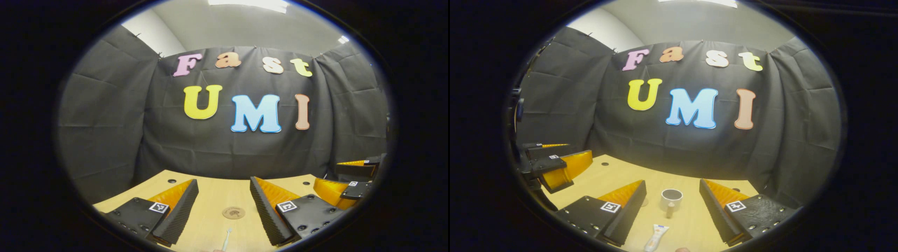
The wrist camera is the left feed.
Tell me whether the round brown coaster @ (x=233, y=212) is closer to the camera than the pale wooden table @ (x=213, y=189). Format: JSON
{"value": true}

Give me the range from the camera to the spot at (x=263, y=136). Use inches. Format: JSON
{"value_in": 33.0}

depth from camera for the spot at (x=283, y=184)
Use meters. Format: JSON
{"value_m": 0.613}

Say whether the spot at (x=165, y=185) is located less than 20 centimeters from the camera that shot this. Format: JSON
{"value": false}

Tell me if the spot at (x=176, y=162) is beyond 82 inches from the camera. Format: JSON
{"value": false}

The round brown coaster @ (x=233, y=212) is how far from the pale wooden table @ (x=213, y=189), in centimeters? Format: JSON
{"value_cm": 23.8}

